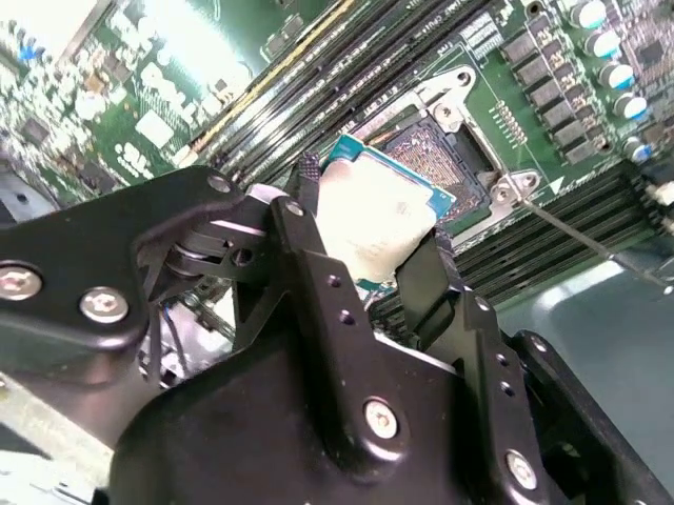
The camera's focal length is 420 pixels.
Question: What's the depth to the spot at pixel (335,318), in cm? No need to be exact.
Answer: 8 cm

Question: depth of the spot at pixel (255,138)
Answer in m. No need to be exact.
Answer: 0.18 m

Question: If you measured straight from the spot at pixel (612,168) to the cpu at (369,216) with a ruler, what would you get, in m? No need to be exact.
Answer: 0.12 m

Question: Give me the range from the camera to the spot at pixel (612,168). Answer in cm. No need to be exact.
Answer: 18 cm

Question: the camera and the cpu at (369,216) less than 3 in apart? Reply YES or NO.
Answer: NO

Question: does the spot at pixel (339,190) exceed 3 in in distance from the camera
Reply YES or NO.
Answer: YES

